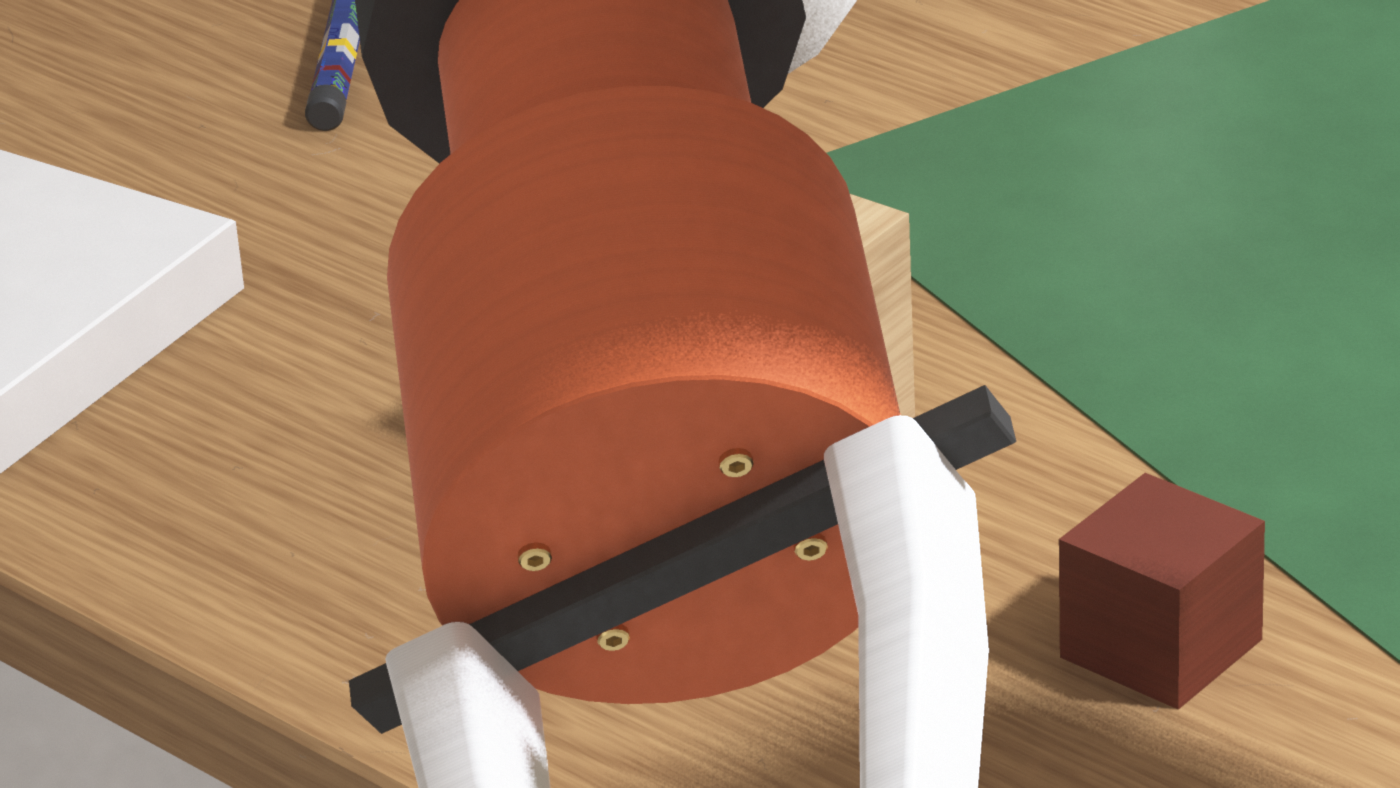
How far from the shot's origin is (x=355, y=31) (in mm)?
1259

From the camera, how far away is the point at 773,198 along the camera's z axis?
2.158 ft

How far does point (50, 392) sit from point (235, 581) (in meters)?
0.086

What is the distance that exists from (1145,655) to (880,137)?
261 millimetres

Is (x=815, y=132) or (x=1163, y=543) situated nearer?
(x=1163, y=543)

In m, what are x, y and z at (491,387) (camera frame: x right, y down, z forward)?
(-0.030, -0.001, 0.637)

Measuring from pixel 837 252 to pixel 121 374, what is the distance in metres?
0.488

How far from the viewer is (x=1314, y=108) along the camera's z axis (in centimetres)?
120.7

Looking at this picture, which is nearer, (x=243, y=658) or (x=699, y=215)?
(x=699, y=215)

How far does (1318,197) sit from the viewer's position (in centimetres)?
116.7

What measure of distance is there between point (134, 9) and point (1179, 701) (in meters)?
0.451

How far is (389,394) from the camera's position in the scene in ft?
3.646

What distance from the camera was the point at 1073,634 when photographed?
997 millimetres

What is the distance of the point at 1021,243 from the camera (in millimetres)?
1155

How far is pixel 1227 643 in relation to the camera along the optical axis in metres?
0.993

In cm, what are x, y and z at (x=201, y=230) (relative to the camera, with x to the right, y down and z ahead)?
(-12.9, -4.2, 114.1)

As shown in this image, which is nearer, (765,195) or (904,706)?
(904,706)
